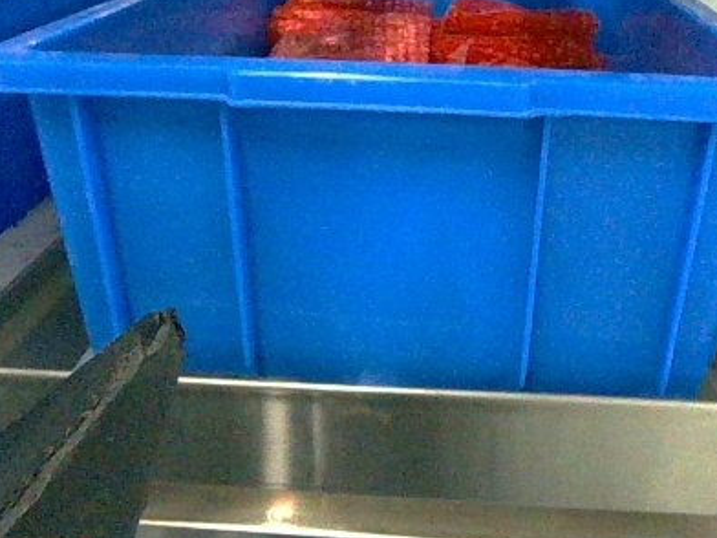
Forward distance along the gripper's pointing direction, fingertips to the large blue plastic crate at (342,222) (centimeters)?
Estimated 19.8 cm.
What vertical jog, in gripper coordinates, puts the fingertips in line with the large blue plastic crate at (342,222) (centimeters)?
You'd move 11.8 cm down.
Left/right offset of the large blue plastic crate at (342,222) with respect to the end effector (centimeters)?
Probably 4.0 cm left.
